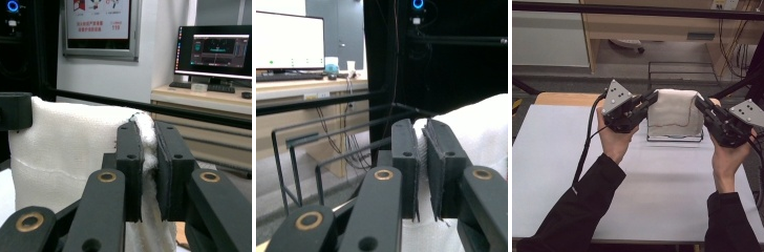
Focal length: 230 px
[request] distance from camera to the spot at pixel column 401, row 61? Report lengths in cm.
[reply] about 135.0 cm
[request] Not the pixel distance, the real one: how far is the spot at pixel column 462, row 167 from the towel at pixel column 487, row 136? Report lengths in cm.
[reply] about 8.5 cm
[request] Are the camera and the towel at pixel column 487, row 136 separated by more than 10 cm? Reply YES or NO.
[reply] YES
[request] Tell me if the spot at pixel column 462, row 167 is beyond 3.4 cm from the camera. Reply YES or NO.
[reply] YES
